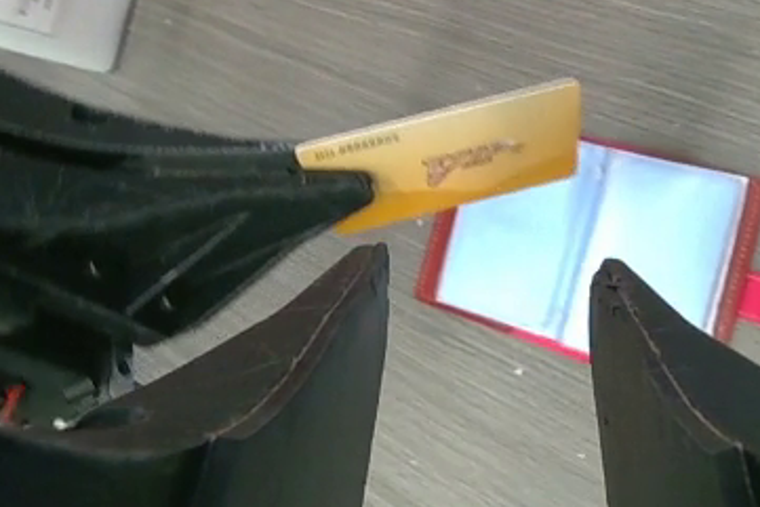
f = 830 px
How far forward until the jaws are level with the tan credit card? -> 8.2 centimeters
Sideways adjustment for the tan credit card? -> 1.7 centimeters to the left
